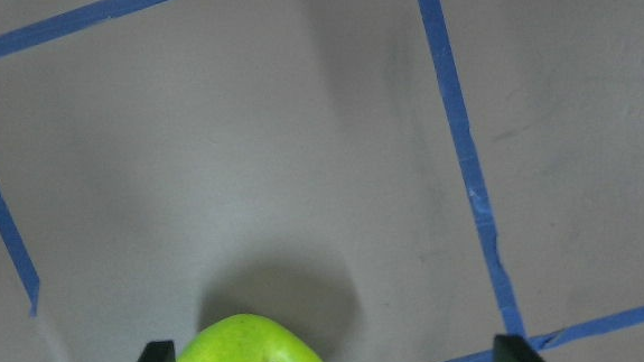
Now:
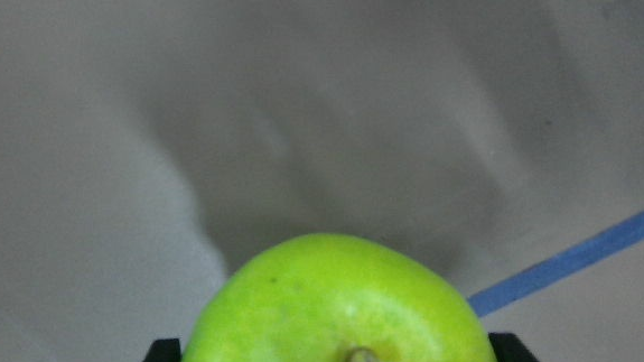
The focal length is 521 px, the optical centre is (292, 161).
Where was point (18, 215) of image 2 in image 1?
[83, 280]
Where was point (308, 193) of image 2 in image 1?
[252, 310]
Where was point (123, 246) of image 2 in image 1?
[138, 313]
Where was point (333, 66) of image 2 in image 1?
[283, 248]
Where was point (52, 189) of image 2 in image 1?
[109, 271]
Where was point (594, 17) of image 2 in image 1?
[416, 259]
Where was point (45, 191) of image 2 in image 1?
[105, 271]
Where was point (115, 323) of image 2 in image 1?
[115, 359]
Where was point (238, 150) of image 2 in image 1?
[221, 277]
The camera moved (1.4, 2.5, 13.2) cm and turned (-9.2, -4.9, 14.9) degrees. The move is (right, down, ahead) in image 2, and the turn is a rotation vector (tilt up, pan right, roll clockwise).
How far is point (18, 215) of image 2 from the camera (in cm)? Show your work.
In image 1: (83, 280)
Lens distortion: small
Corrected for the turn = (83, 280) rotated by (9.2, 4.9, -14.9) degrees = (163, 234)
Shift in x = 163 - 18 = 145 px
Pixels from centre = 163 - 292 = -129 px
Depth = (focal length * move right - pixels from centre * move ahead) / shift = (521 * 1.4 - (-129) * 13.2) / 145 = (729.4 - (-1702.8)) / 145 = 2432.2 / 145 = 16.8 cm
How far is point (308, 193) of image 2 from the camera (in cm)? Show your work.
In image 1: (252, 310)
Lens distortion: small
Corrected for the turn = (252, 310) rotated by (9.2, 4.9, -14.9) degrees = (325, 223)
Shift in y = 223 - 193 = 30 px
Pixels from centre = 223 - 161 = 62 px
Depth = (focal length * move down - pixels from centre * move ahead) / shift = (521 * 2.5 - 62 * 13.2) / 30 = (1302.5 - 818.4) / 30 = 484.1 / 30 = 16.1 cm
